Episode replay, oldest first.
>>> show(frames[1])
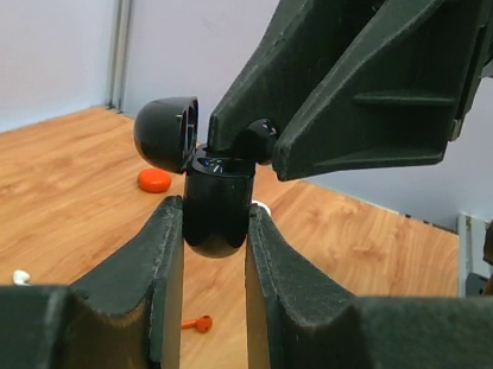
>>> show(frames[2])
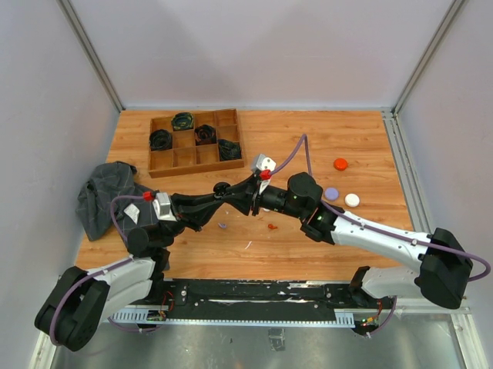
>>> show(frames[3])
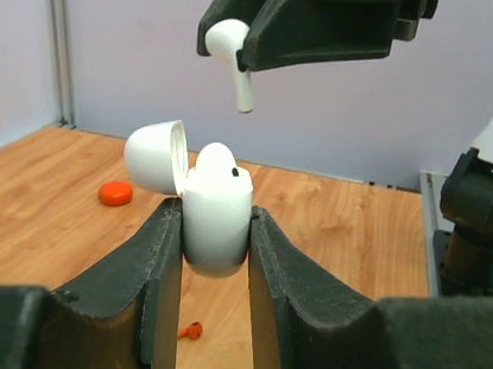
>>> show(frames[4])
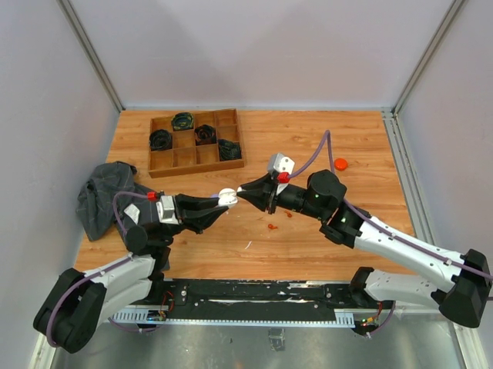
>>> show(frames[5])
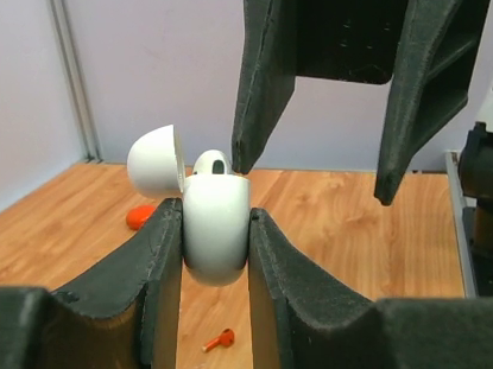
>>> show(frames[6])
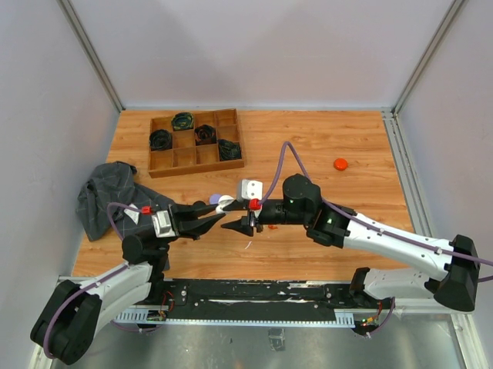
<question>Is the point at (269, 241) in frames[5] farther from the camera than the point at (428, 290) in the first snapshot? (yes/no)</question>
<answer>No.</answer>
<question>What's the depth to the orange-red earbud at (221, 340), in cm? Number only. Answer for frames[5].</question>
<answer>45.2</answer>
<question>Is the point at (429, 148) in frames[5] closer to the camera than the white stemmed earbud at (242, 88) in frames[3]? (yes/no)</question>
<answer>No.</answer>
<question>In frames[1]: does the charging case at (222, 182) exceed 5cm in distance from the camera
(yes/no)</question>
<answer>Yes.</answer>
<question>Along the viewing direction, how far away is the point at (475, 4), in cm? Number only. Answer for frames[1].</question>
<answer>15.9</answer>
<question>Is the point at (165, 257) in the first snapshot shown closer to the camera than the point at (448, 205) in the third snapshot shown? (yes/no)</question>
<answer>Yes.</answer>
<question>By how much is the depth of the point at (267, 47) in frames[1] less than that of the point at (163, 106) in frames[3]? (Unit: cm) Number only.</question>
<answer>75.6</answer>
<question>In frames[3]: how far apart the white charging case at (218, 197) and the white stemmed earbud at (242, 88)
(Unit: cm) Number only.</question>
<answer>5.3</answer>
